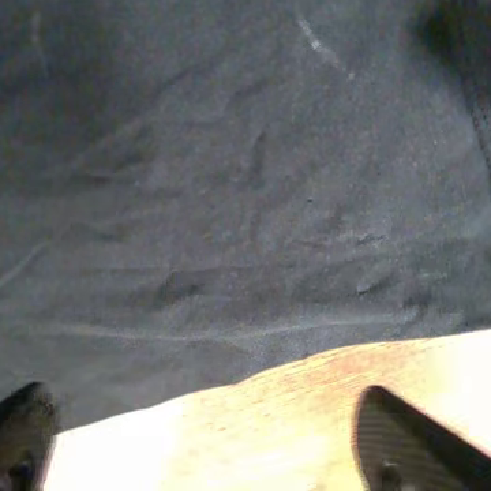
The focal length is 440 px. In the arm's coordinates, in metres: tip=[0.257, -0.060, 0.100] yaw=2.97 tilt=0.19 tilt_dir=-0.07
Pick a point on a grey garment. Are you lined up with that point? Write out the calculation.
Grey garment: at (127, 199)
Spot straight below the gripper: (251, 216)
Gap right in the picture ≈ -0.056 m
Gap up in the picture ≈ 0.003 m
Picture right, in the arm's axes = (cos(yaw), sin(yaw)) = (cos(2.97), sin(2.97)) = (-0.985, 0.171)
Picture up, in the arm's axes = (-sin(yaw), cos(yaw)) = (-0.171, -0.985)
Move = gap right * picture right + gap up * picture up = -0.056 * (-0.985, 0.171) + 0.003 * (-0.171, -0.985) = (0.055, -0.013) m
New position = tip + move = (0.257, -0.060) + (0.055, -0.013) = (0.312, -0.073) m
Distance to move = sqrt(0.055^2 + (-0.013)^2) = 0.057 m
Lined up (within 0.02 m)? 0.057 >= 0.02, so no
